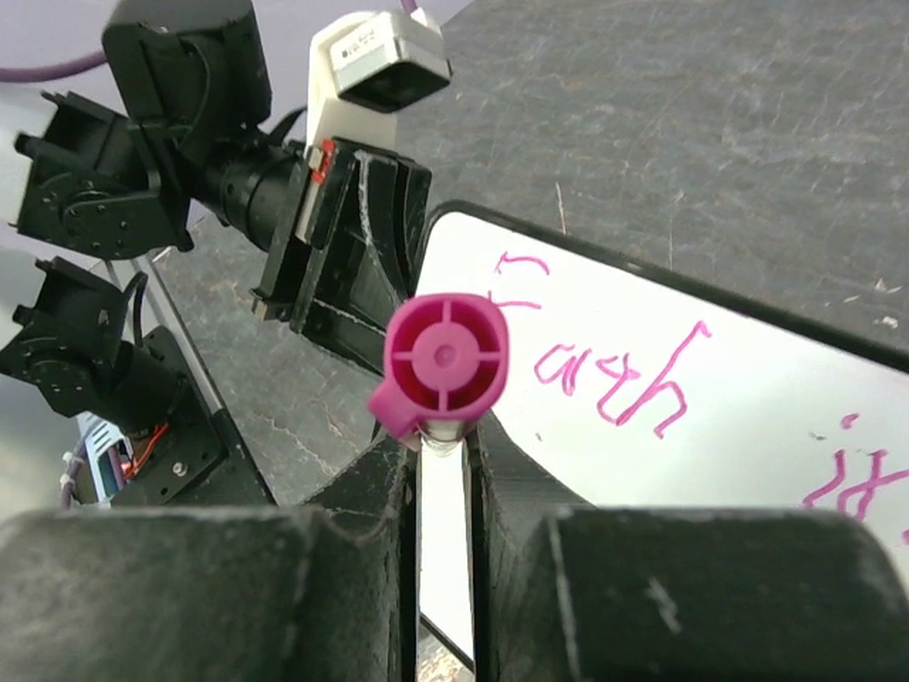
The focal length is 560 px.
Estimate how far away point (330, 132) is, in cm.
25.8
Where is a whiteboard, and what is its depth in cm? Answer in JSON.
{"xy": [651, 397], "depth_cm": 20.2}
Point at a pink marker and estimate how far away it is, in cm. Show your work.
Pixel: (446, 340)
Opposite edges: (384, 354), (503, 386)
Apparent span = sqrt((503 - 384)^2 + (386 - 354)^2) = 123 px
True span ≈ 1.7 cm
Depth = focal length * true span / apparent span = 560 * 1.7 / 123 = 7.7 cm
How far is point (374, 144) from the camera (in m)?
0.28
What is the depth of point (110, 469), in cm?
48.1
